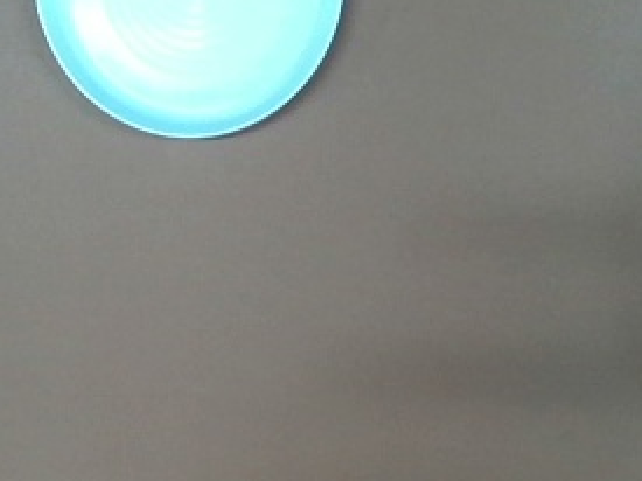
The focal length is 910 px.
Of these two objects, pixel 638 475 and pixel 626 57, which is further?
pixel 638 475

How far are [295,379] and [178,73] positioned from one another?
21.1cm

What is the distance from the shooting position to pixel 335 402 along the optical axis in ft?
1.98

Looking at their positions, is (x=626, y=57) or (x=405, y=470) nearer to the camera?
(x=626, y=57)

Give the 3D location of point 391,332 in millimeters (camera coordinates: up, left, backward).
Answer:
(-61, -46, -598)

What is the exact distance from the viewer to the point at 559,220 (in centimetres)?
58.9

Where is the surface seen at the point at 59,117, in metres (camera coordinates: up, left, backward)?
(0.077, 0.166, -0.574)

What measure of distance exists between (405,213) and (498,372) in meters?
0.12

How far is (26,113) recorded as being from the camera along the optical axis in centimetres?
57.3

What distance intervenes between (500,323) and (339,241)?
0.390 feet

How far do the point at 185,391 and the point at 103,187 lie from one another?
145 mm

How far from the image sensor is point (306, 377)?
1.971 feet

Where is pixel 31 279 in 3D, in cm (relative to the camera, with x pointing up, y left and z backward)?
(-2.6, 19.1, -58.8)

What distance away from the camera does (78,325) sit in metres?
0.59

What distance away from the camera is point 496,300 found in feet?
1.95

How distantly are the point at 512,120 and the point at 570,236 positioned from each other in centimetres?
8.4

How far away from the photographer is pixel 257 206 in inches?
23.00

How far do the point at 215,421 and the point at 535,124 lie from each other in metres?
0.28

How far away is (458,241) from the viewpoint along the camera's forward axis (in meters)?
0.59

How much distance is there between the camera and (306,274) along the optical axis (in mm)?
591
